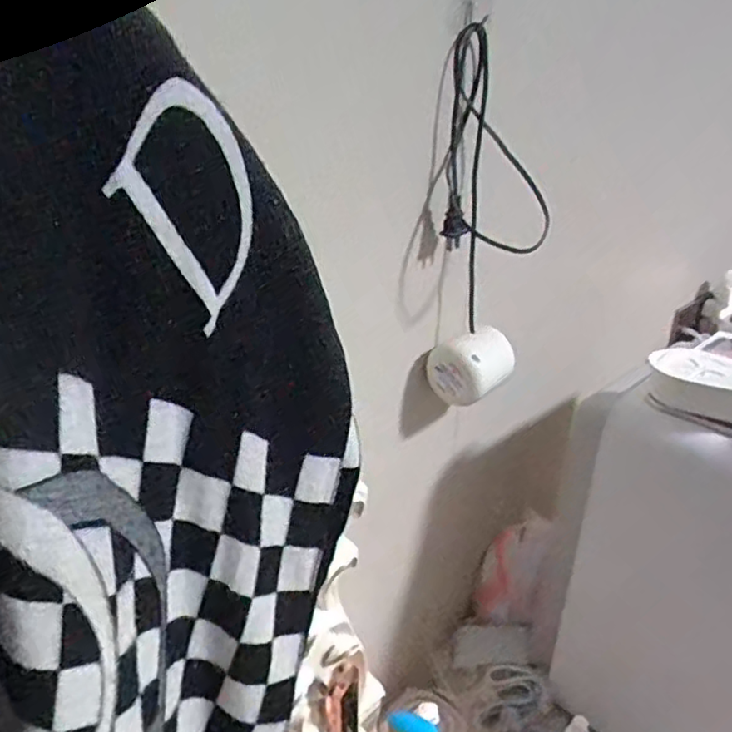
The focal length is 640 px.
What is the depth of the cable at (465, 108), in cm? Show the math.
Opposite edges: (485, 20), (469, 331)
Actual span ~ 28.7 cm
Apparent span = sqrt((485 - 469)**2 + (331 - 20)**2) = 311 px
Depth = focal length * actual span / apparent span = 640 * 28.7 / 311 = 59.1 cm
